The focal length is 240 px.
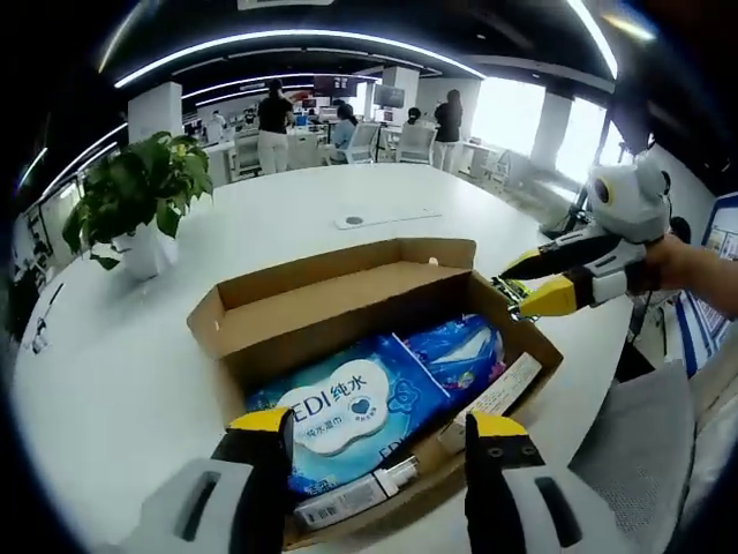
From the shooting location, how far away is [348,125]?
2.08m

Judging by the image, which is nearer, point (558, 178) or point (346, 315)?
point (346, 315)

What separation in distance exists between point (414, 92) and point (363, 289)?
5897 millimetres

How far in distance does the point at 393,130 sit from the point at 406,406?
3.46 meters

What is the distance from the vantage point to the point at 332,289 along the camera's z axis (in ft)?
0.99

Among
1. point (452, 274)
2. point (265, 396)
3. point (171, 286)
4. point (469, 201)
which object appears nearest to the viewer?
point (265, 396)

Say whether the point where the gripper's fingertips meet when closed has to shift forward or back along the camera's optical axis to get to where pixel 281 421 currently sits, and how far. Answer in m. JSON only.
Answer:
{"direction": "back", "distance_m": 0.036}

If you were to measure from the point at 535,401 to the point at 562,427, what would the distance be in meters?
0.06

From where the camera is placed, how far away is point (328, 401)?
0.661 ft

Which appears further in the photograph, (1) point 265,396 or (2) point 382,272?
(2) point 382,272

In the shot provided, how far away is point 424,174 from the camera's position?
0.95 meters

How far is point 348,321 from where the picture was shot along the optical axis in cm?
22.1

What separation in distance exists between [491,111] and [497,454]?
5.48m

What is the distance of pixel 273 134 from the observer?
192.8 cm

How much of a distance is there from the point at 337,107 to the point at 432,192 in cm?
259.8

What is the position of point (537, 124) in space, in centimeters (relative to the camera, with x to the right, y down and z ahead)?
(283.0, -317.0, 277.8)

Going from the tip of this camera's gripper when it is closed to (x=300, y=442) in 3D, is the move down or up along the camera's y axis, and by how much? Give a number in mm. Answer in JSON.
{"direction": "down", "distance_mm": 69}

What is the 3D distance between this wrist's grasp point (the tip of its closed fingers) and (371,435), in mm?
86

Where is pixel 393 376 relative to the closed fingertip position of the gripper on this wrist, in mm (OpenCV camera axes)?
(15, 21, 98)

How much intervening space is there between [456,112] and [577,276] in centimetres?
334.0

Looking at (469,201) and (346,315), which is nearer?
(346,315)

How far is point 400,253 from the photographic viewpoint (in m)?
0.41

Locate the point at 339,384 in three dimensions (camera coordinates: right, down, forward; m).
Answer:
(-0.038, 0.078, 0.214)

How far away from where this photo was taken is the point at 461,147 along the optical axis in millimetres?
3102

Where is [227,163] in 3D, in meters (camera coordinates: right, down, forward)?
(-1.820, -1.641, 2.132)

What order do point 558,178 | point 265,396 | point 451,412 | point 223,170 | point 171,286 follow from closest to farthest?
point 265,396 < point 451,412 < point 171,286 < point 223,170 < point 558,178

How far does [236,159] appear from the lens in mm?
2151
